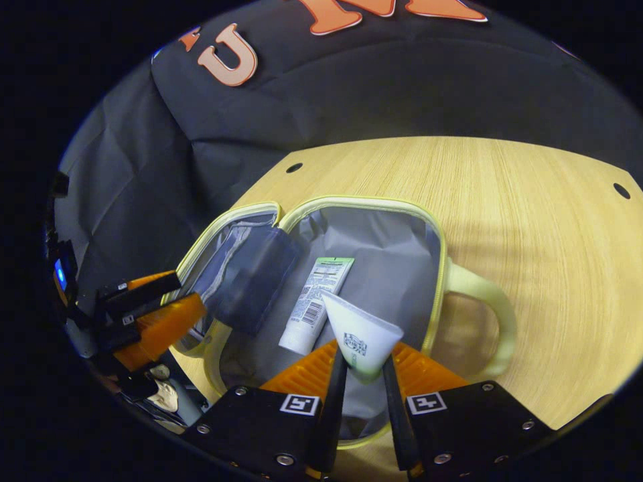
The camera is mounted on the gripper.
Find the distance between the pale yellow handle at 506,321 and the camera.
0.134 meters

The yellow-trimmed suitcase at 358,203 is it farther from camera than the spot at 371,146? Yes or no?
No

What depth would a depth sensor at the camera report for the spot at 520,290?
0.148 meters

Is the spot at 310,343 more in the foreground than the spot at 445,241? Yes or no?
No

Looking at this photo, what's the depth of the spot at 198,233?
0.903 meters

